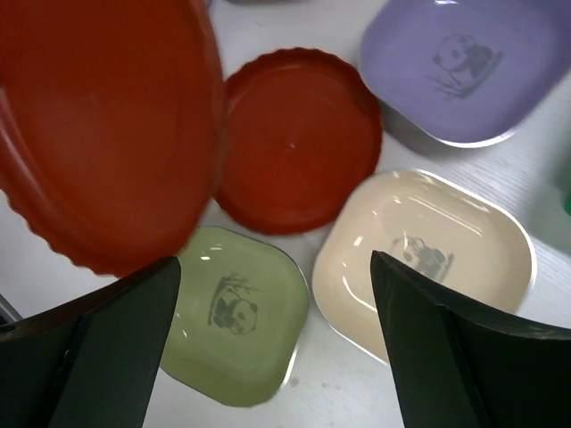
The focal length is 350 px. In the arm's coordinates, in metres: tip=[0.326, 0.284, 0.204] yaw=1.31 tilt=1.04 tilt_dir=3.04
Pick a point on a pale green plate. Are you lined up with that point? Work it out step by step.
Pale green plate: at (236, 316)
Going straight down, the gripper lands at: (332, 265)
Gap right in the picture ≈ -0.096 m
Gap up in the picture ≈ -0.047 m
Picture right, in the arm's axes = (cos(yaw), sin(yaw)) = (cos(1.31), sin(1.31)) = (0.258, 0.966)
Picture up, in the arm's axes = (-sin(yaw), cos(yaw)) = (-0.966, 0.258)
Move = gap right · picture right + gap up · picture up = -0.096 · (0.258, 0.966) + (-0.047) · (-0.966, 0.258) = (0.021, -0.105) m
Target = tip + move = (0.326, 0.284) + (0.021, -0.105) = (0.347, 0.179) m
Distance to move = √(0.021² + (-0.105)²) = 0.107 m
Lined up (within 0.02 m)? 0.107 ≥ 0.02, so no
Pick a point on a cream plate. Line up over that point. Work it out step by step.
Cream plate: at (428, 259)
Going straight down, the gripper lands at: (332, 265)
Gap right in the picture ≈ 0.079 m
Gap up in the picture ≈ 0.003 m
Picture right, in the arm's axes = (cos(yaw), sin(yaw)) = (cos(1.31), sin(1.31)) = (0.258, 0.966)
Picture up, in the arm's axes = (-sin(yaw), cos(yaw)) = (-0.966, 0.258)
Move = gap right · picture right + gap up · picture up = 0.079 · (0.258, 0.966) + 0.003 · (-0.966, 0.258) = (0.017, 0.077) m
Target = tip + move = (0.326, 0.284) + (0.017, 0.077) = (0.343, 0.361) m
Distance to move = √(0.017² + 0.077²) = 0.079 m
Lined up before moving (within 0.02 m)? 0.079 ≥ 0.02, so no
